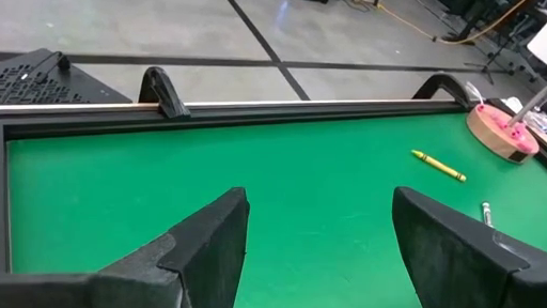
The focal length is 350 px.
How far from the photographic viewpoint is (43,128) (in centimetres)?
25.6

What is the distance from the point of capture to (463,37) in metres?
2.527

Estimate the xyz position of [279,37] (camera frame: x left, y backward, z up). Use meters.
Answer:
(-0.028, -1.528, 0.517)

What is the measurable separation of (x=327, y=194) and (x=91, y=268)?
0.213 m

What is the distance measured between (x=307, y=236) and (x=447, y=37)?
107.54 inches

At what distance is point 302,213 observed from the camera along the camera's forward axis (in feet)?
1.040

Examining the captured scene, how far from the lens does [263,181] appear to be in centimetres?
32.5

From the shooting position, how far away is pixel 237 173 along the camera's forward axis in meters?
0.318

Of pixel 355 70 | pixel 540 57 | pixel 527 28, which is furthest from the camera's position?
pixel 527 28

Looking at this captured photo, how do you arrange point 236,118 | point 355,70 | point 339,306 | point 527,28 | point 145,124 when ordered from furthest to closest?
1. point 527,28
2. point 355,70
3. point 236,118
4. point 145,124
5. point 339,306

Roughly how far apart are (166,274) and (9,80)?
59.0 cm

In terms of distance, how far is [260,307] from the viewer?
0.242 meters

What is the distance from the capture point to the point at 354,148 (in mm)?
419

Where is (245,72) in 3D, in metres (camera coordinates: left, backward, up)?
(0.101, -1.255, 0.297)

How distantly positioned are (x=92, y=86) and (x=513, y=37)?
3.019 metres

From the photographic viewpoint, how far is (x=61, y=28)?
102.9 centimetres

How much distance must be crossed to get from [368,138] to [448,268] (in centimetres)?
38.2

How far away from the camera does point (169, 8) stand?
1338 mm

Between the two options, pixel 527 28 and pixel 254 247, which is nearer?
pixel 254 247

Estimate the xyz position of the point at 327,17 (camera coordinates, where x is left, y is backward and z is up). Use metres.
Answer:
(-0.309, -1.937, 0.777)

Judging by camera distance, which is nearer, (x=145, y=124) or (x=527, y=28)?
(x=145, y=124)

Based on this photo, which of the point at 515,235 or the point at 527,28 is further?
the point at 527,28

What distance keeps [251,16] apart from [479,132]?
1248 millimetres
